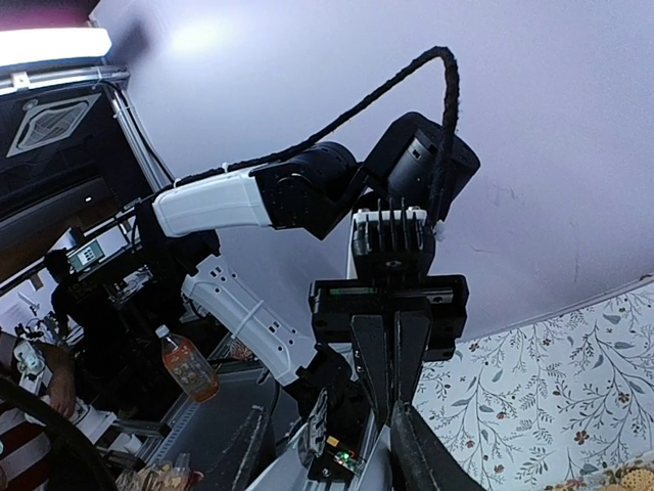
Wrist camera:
### The surface at column 199, row 84 vs the surface at column 286, row 205: is the first one farther from the camera?
yes

### The surface at column 378, row 216 vs the surface at column 627, row 315: is the first one farther from the camera?
no

### The surface at column 153, row 85 vs the surface at column 453, row 303: is the first one farther from the camera?
yes

